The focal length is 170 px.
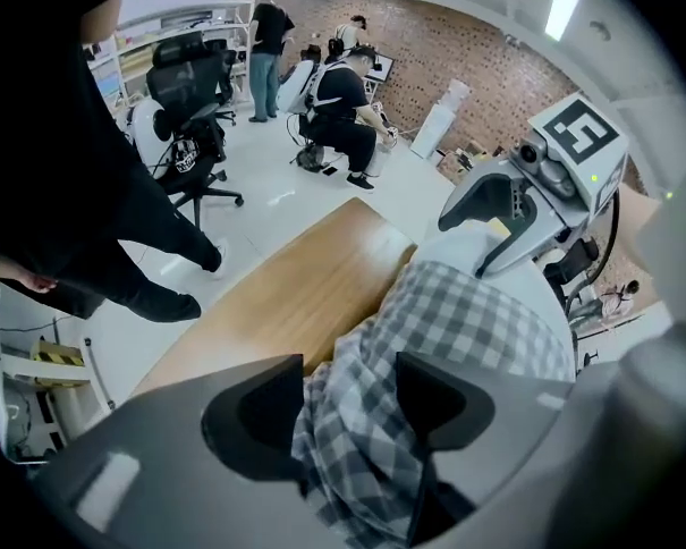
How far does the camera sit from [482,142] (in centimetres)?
160.8

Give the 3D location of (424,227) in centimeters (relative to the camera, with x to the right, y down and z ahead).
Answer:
(74.6, -43.3, 145.0)

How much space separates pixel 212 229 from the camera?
3.064 ft

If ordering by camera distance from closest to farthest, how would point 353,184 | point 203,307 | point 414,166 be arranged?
point 203,307 → point 353,184 → point 414,166

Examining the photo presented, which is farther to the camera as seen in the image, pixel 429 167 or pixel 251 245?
pixel 429 167

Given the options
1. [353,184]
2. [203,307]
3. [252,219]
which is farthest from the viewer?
[353,184]

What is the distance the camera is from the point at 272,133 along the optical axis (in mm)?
1482

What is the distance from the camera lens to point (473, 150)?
158.6cm

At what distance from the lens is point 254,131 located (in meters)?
1.435

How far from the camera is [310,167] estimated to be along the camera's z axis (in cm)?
133.3

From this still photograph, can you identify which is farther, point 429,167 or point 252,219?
point 429,167

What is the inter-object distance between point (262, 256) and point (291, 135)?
1488mm

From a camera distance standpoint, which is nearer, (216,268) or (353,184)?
(216,268)

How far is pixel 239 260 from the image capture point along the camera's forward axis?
917mm

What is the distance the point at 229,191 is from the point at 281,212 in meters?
0.393

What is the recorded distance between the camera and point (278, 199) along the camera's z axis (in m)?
1.153

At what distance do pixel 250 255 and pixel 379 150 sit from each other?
138.5 centimetres

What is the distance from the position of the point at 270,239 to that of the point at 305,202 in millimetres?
406

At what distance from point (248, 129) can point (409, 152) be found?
2.105 metres

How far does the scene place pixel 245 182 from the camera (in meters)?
1.139

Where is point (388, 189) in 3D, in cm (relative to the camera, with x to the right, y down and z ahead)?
(43.2, -81.5, 152.1)

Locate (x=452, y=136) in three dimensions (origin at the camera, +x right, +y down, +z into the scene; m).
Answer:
(1.586, -2.020, 1.817)

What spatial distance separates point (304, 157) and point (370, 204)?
703mm
